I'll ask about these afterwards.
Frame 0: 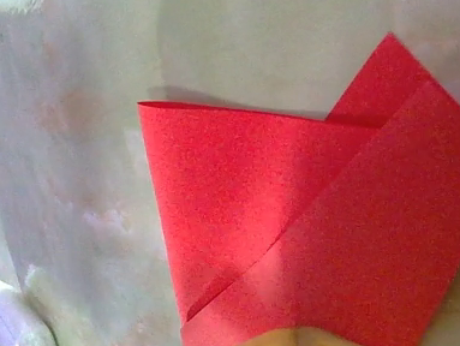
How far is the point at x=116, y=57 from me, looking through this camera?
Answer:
about 121 millimetres
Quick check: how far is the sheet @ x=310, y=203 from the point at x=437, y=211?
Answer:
about 23 millimetres
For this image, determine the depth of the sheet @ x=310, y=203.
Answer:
about 77 millimetres
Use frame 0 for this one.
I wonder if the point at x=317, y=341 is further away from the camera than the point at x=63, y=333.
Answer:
no
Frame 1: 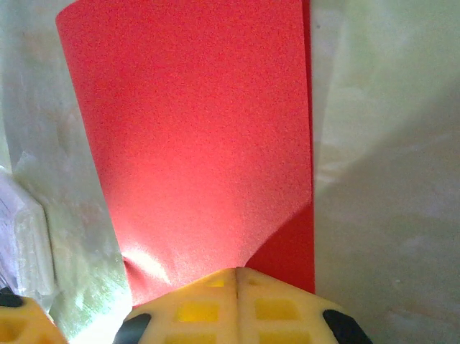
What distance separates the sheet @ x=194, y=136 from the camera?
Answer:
about 88 millimetres
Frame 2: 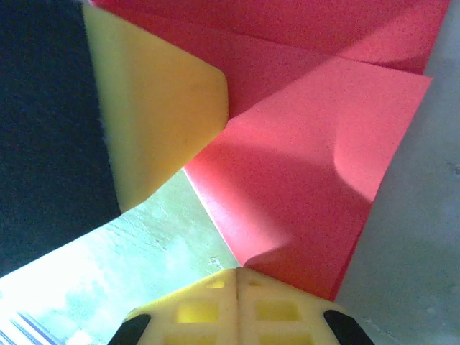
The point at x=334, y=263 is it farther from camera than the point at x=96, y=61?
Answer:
yes
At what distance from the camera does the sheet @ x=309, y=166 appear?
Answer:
about 72 millimetres
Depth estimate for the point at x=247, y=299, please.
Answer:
about 70 millimetres
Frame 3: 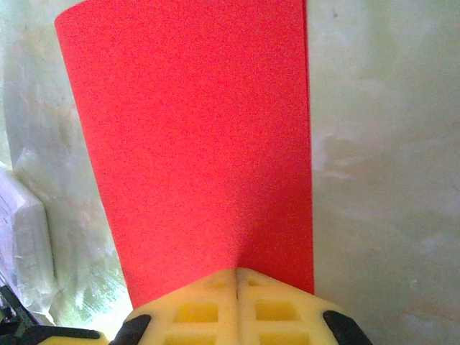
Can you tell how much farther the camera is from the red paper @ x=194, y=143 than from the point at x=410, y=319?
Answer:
about 26 millimetres
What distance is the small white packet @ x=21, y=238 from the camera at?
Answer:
about 193 millimetres
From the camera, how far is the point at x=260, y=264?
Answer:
about 86 millimetres
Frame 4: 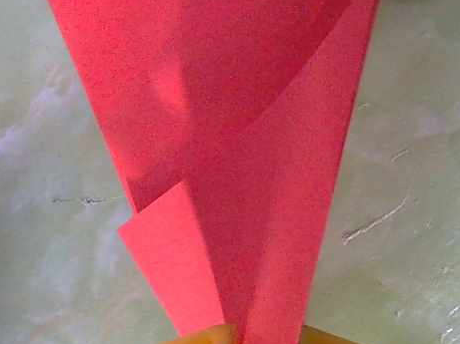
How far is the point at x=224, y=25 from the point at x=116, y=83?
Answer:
about 39 millimetres
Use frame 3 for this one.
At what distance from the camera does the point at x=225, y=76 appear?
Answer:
about 75 millimetres
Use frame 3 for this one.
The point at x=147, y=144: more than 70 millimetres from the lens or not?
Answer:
yes
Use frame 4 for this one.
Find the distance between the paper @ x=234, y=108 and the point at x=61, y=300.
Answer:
about 84 millimetres
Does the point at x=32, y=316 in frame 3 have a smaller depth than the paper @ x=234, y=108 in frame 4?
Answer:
no
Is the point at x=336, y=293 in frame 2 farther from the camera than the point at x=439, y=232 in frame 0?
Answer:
yes
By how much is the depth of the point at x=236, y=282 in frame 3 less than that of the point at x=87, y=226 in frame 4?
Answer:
49 millimetres
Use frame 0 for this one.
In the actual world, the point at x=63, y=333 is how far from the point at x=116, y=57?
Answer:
about 213 millimetres
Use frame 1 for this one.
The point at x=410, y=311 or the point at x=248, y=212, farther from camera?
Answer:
the point at x=248, y=212
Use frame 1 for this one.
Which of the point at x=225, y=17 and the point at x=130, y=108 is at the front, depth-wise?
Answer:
the point at x=225, y=17
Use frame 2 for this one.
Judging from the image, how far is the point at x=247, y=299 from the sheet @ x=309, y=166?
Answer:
about 37 millimetres
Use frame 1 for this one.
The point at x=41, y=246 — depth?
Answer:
about 210 millimetres
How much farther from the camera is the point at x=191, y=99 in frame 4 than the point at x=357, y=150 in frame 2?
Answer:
54 millimetres
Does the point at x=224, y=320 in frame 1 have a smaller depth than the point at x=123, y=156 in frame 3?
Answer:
yes
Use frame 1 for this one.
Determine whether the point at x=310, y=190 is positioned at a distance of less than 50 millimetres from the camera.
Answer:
no
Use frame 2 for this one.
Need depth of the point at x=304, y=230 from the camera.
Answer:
about 77 millimetres
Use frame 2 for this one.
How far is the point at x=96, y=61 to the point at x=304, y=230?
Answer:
about 63 millimetres
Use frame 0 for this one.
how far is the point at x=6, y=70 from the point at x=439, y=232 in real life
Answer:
about 191 millimetres
